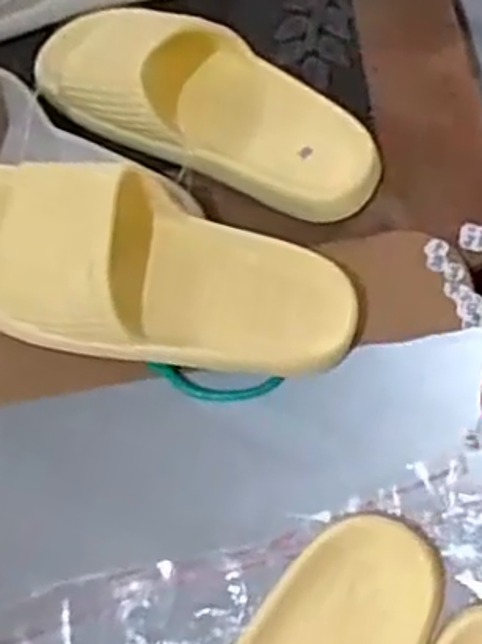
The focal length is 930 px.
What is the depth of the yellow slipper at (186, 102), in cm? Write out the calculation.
Edge pixels: (48, 38), (381, 177)
Actual size across the line of sight ≈ 24.0 cm
Size in pixels = √((381 − 48)² + (177 − 38)²) = 361 px
Depth = focal length × actual size ÷ size in pixels = 930 × 24.0 ÷ 361 = 61.8 cm
